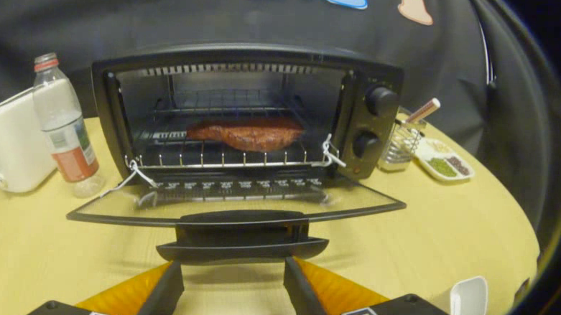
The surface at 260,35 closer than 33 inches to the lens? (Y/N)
Y
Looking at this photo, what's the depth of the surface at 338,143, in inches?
11.7
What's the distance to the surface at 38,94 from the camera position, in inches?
5.8
